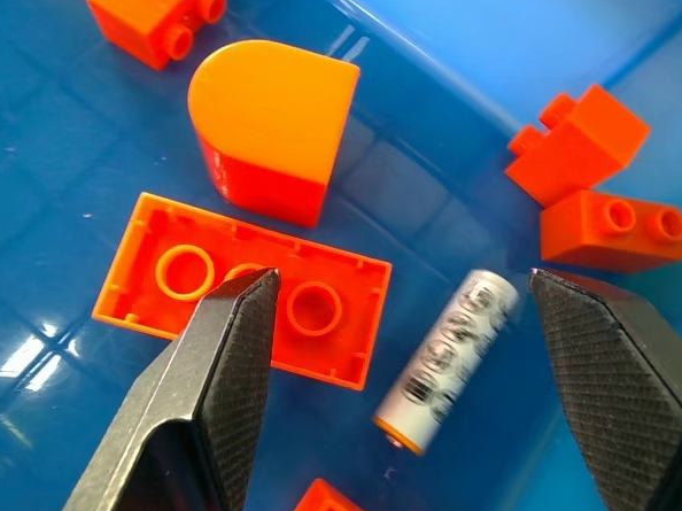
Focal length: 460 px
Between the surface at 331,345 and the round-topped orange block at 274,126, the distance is 2.2 in.
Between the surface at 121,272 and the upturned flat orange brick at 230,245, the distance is 1.1 in.
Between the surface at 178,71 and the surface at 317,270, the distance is 3.5 in.
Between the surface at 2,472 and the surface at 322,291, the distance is 3.7 in.
